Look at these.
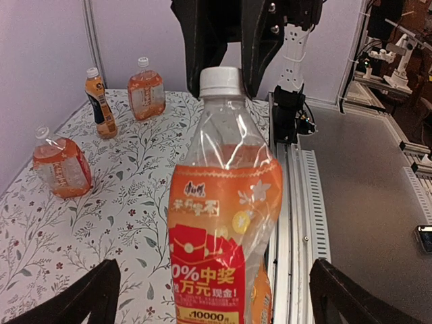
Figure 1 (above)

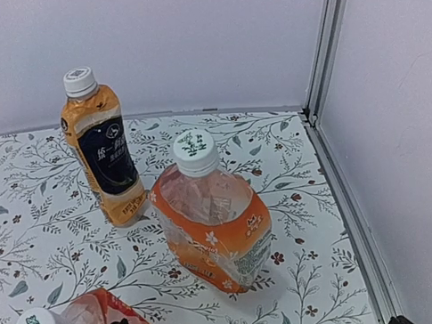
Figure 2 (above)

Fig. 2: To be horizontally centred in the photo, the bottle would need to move right.
